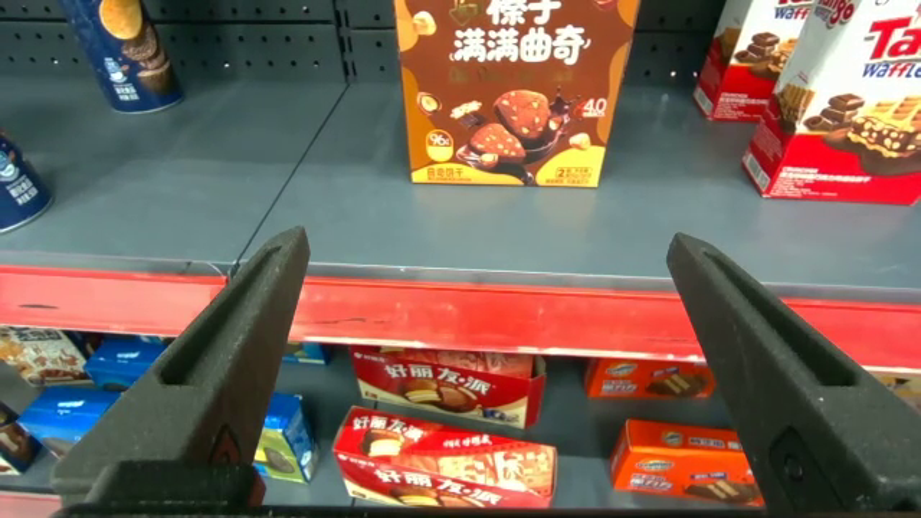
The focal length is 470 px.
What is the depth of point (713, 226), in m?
0.307
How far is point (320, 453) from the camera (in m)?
0.631
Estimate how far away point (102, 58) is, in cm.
42.1
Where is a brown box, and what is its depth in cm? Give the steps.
Position in the image: (513, 64)
Endpoints: (405, 93), (618, 93)
Size in pixels = 618 − 405 = 213 px
Physical size ≈ 13.5 cm
Depth = focal length × physical size ÷ size in pixels = 470 × 13.5 ÷ 213 = 29.8 cm
